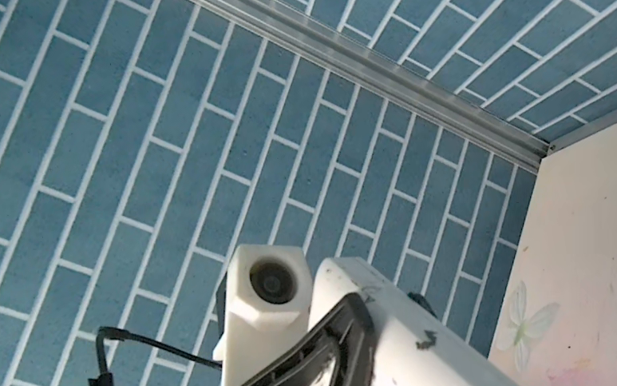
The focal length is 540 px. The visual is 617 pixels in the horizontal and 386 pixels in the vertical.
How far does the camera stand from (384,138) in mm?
727

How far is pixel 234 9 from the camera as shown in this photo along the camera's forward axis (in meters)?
0.711

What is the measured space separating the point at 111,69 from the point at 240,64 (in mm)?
142

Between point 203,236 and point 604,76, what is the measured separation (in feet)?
1.579

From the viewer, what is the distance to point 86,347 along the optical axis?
0.627 m

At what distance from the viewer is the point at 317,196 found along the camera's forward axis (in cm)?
69.8

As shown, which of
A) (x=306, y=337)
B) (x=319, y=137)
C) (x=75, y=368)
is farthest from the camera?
(x=319, y=137)

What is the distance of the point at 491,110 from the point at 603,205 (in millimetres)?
239

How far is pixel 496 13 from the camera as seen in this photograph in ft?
1.826

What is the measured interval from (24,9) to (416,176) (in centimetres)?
47.0

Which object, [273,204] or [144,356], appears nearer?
[144,356]

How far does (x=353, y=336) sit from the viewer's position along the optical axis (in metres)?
0.145

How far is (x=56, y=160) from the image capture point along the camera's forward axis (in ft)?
2.174

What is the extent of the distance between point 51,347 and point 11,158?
0.631ft

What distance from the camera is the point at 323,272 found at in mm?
182

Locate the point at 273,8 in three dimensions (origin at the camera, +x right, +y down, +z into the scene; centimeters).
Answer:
(-3.2, -19.8, 70.9)

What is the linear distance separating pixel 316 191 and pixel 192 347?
0.230 metres

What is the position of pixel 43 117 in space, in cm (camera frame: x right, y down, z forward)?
(-27.6, -6.7, 67.0)

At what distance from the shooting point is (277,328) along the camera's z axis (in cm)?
23.8

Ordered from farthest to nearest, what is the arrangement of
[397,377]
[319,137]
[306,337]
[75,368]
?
[319,137] → [75,368] → [306,337] → [397,377]

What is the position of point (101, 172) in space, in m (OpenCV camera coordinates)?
(-0.221, -0.013, 0.666)

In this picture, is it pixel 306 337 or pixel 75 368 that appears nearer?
pixel 306 337

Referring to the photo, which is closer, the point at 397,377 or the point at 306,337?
the point at 397,377
